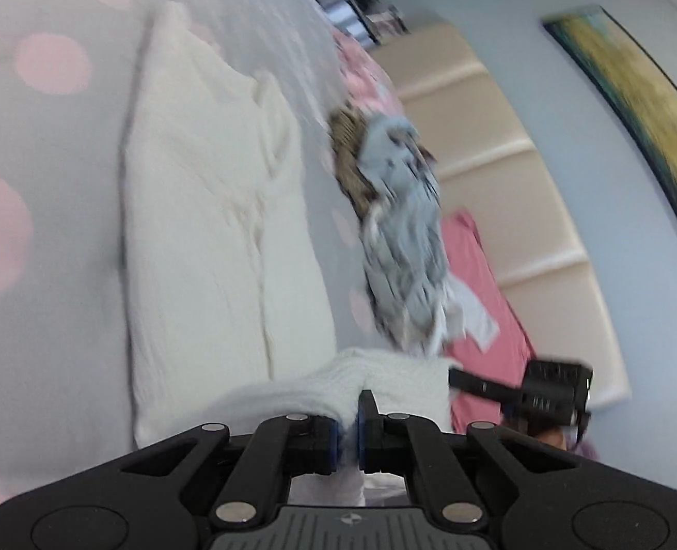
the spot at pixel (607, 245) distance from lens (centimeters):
107
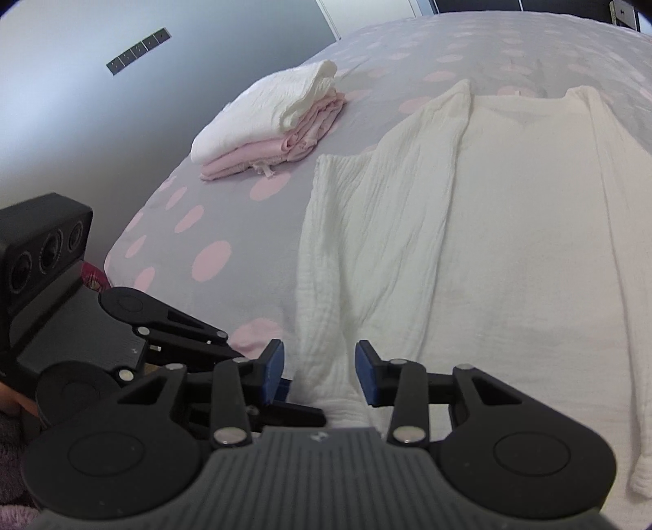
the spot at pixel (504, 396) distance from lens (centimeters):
7
